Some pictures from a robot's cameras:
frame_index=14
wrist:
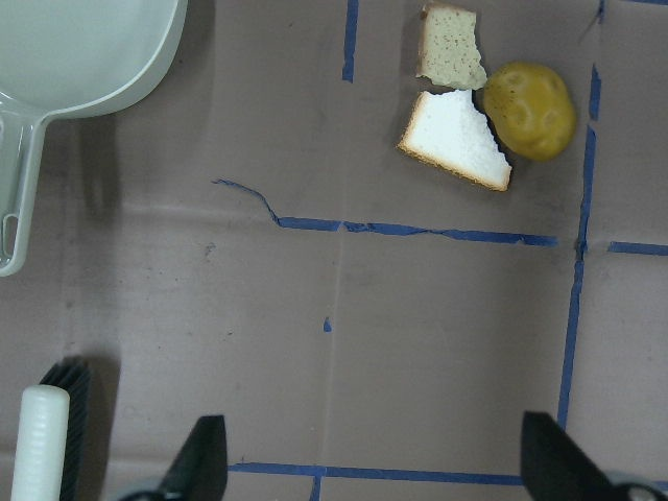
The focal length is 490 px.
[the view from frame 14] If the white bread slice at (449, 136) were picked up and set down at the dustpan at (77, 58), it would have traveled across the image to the left.
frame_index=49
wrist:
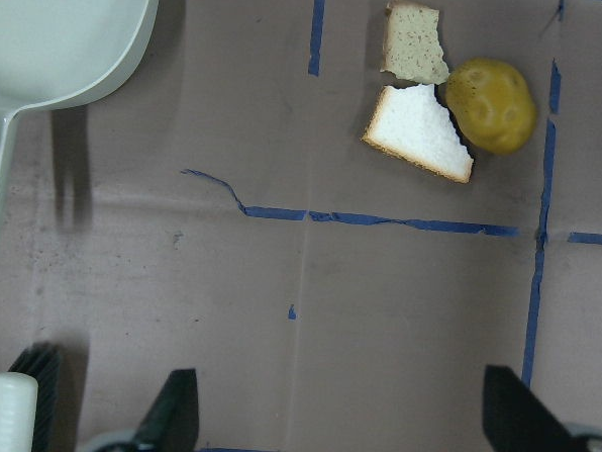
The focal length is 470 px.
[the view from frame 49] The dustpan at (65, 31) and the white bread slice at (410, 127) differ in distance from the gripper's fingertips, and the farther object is the dustpan.
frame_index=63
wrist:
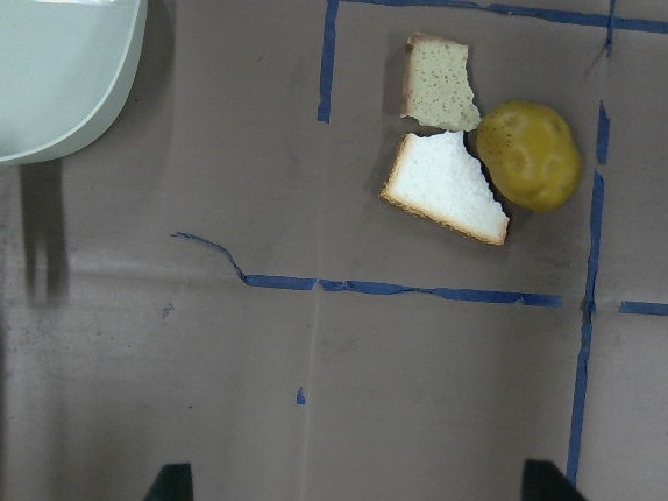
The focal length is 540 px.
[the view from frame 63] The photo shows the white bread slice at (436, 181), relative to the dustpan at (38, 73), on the right.
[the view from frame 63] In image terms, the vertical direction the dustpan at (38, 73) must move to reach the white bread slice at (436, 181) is down.
